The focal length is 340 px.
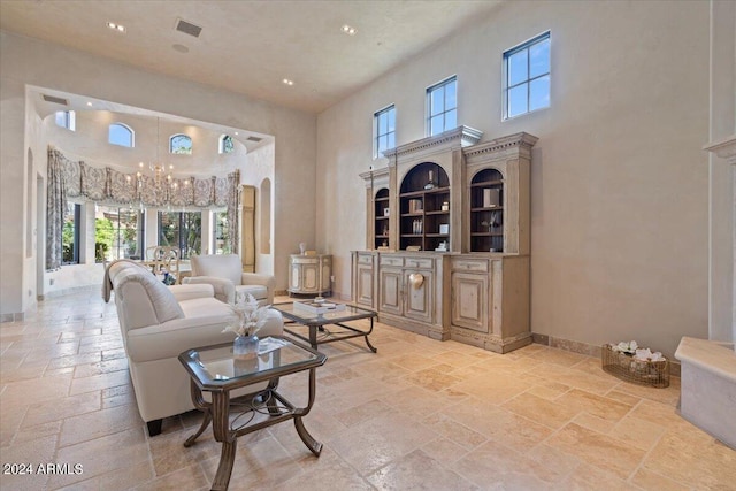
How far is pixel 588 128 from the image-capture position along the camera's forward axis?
11.7 ft

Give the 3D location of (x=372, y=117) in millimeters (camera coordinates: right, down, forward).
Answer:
(75, -2377, 6371)

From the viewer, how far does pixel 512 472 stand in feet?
5.84

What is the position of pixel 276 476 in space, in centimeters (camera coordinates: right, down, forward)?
(-46, 117, 173)

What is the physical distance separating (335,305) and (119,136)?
9.21 m

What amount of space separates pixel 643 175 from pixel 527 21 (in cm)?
230

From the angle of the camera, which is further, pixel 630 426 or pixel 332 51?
pixel 332 51

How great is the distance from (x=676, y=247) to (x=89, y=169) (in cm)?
1115

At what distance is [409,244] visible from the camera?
5.51 metres

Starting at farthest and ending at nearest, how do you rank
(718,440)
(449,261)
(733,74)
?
(449,261) → (733,74) → (718,440)

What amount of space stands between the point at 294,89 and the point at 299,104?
0.68 m

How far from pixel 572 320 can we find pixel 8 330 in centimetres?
686

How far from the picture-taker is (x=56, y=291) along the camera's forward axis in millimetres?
7125

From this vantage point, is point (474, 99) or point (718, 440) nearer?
point (718, 440)

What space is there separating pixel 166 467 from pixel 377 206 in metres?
4.79

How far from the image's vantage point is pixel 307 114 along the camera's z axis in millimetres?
7730

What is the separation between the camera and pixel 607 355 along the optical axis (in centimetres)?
320

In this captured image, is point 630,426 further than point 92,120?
No

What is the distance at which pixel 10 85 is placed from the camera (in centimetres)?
488

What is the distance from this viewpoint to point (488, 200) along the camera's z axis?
166 inches

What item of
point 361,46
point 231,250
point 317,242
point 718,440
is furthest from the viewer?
point 231,250

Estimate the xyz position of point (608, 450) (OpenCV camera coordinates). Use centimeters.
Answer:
(139, 118, 197)

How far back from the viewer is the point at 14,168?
4902 millimetres
